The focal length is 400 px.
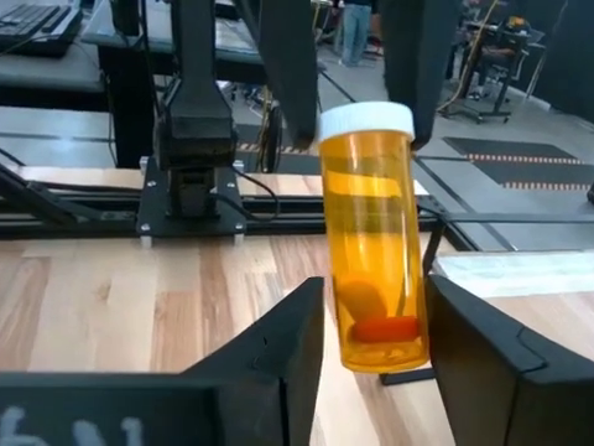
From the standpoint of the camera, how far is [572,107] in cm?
471.7

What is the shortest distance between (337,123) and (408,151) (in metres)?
0.019

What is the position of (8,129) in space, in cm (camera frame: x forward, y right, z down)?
(265.0, -177.4, -57.7)

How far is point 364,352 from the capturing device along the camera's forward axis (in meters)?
0.097

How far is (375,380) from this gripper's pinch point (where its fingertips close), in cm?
29.1

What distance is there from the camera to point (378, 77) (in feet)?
16.365

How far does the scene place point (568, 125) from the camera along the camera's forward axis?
4.595 m

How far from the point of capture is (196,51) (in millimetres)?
418

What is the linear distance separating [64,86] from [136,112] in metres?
0.124

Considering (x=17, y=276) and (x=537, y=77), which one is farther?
(x=537, y=77)

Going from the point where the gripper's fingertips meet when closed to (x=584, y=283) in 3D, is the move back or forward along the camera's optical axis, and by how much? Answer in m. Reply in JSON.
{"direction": "forward", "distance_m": 0.172}

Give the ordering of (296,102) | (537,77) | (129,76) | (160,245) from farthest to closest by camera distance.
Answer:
(537,77) → (129,76) → (160,245) → (296,102)

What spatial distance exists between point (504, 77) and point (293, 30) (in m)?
5.060

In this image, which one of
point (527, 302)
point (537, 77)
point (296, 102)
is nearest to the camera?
point (296, 102)

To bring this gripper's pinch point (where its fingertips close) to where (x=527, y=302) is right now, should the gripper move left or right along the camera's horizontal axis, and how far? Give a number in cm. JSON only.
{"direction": "right", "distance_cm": 13.2}

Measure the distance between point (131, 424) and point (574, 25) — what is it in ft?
19.780

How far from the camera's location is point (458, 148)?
3.412 meters

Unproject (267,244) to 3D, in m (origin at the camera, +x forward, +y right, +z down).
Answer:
(0.526, -0.036, 0.028)

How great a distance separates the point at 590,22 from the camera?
434.4cm

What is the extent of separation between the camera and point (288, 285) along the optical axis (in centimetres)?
46.2

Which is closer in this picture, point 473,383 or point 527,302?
point 473,383

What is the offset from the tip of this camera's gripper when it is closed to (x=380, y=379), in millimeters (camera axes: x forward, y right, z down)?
(258, 57, 126)

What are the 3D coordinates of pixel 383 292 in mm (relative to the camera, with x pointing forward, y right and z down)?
(94, 21, 17)

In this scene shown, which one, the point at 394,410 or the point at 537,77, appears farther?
the point at 537,77

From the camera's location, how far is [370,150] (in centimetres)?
9.4

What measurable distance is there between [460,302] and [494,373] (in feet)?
0.071

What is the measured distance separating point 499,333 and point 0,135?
313.0 cm
